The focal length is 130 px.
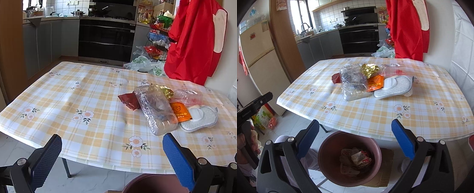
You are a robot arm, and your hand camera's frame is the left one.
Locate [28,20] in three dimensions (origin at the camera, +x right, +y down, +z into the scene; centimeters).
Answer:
(-92.9, -81.3, 95.6)

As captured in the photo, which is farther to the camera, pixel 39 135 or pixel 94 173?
pixel 94 173

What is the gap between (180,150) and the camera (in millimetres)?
85

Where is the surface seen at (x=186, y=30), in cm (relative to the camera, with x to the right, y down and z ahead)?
(39.0, -37.2, 60.2)

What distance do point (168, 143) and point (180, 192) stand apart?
0.41 m

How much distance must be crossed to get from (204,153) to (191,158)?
354mm

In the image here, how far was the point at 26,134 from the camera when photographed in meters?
0.28

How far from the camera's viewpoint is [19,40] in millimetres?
845

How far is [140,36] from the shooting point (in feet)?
6.07

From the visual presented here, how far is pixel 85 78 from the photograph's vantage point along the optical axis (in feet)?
1.96

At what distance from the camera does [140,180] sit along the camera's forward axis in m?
0.36

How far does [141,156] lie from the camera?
0.30 metres

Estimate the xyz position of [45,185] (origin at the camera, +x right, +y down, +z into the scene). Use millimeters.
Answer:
(-407, 509, 520)

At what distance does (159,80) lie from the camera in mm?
702

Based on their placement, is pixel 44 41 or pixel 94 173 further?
pixel 44 41

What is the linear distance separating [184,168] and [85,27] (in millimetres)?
2168

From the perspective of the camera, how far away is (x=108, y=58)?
211.5 centimetres

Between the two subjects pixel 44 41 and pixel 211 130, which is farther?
pixel 44 41

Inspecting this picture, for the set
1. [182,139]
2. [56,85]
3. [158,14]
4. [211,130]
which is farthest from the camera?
[158,14]

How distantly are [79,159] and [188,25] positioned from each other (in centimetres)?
80.0

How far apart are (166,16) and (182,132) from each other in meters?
1.30

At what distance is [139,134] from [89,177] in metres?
0.51

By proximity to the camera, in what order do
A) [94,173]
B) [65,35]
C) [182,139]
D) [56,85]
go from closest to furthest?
[182,139]
[56,85]
[94,173]
[65,35]
